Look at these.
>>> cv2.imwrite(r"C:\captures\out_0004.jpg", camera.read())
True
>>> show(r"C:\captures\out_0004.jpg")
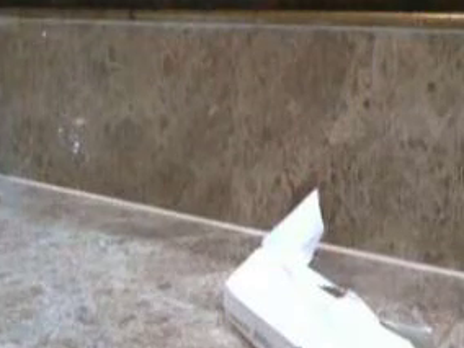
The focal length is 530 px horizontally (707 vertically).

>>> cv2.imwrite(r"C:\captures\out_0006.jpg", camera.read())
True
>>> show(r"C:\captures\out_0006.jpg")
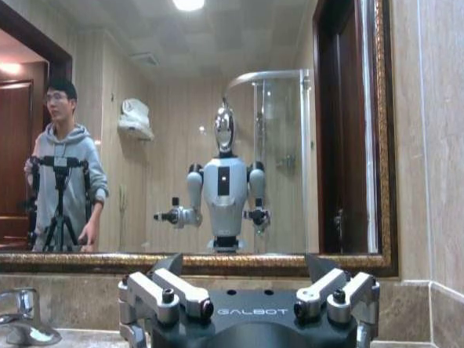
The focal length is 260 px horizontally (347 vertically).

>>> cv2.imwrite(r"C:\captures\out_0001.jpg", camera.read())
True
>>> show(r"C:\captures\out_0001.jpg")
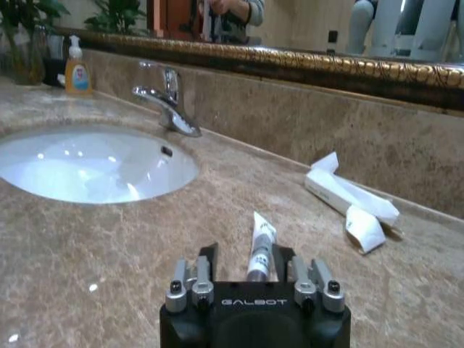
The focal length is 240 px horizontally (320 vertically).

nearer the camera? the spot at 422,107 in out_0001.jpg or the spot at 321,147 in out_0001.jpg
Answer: the spot at 422,107 in out_0001.jpg
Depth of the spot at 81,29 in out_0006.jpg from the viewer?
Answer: 79.1 inches
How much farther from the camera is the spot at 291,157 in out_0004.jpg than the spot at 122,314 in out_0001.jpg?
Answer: 8.3 inches
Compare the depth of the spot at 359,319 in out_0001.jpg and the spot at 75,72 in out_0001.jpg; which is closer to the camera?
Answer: the spot at 359,319 in out_0001.jpg
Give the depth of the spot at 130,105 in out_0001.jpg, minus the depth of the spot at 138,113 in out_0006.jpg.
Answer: -53.3 inches
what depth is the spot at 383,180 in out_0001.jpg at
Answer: 17.5 inches
